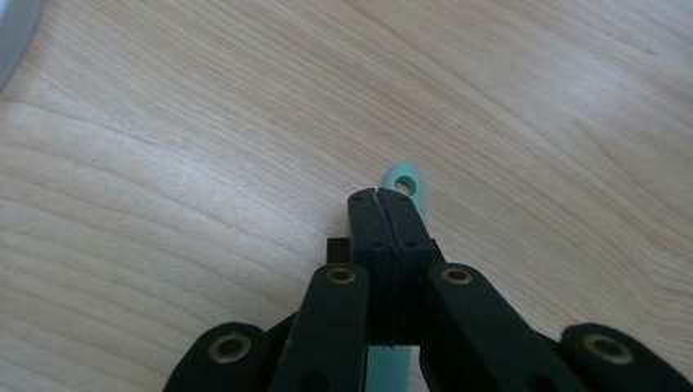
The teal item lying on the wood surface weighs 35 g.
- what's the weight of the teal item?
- 35 g
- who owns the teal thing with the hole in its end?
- can't tell from the photo
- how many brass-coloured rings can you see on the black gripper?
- There are four brass-coloured rings.
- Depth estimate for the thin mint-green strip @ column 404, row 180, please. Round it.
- 13 cm
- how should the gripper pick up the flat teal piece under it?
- Open the jaws, line them up across its narrow width, and close gently without scraping the table.
